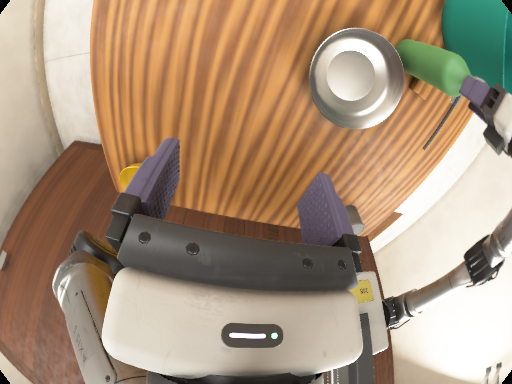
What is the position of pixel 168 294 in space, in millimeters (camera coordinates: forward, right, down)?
(46, -26, 31)

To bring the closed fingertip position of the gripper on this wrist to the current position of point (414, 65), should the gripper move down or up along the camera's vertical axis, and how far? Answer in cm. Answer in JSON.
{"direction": "up", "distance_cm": 23.7}

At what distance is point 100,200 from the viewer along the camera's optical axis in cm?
90.3

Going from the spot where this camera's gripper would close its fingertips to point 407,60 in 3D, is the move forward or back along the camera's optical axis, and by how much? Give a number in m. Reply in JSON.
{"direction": "forward", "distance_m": 0.094}

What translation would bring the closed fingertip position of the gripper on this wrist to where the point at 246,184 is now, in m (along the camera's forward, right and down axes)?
(0.436, -0.022, -0.011)

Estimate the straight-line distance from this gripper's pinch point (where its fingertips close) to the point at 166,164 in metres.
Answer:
0.056

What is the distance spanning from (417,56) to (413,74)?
2.12 inches

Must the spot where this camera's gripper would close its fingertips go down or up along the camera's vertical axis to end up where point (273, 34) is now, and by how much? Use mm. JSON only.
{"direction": "up", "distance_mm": 289}

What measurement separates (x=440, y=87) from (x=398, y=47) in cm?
13.9

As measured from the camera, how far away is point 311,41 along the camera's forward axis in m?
0.274

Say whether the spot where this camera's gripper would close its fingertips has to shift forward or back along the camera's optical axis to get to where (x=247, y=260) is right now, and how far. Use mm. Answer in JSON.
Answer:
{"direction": "back", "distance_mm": 68}

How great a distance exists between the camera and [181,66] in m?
0.312

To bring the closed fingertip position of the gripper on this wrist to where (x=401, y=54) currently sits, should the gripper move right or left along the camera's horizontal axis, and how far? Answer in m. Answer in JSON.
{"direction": "right", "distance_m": 0.314}

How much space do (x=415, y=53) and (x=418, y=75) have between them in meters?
0.047

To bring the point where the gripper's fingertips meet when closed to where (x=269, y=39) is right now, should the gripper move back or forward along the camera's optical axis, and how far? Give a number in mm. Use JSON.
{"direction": "forward", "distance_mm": 147}

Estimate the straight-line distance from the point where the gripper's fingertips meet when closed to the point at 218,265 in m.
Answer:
0.081

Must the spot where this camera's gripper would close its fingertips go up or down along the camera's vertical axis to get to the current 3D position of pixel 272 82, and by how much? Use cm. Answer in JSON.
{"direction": "up", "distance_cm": 21.7}

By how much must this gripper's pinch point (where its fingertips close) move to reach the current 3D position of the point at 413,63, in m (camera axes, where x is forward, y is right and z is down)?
(0.082, 0.317, -0.241)

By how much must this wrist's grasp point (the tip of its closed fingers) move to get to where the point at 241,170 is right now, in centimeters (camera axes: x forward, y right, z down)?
(39.6, -3.4, -4.9)

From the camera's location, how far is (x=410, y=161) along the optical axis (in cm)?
47.2
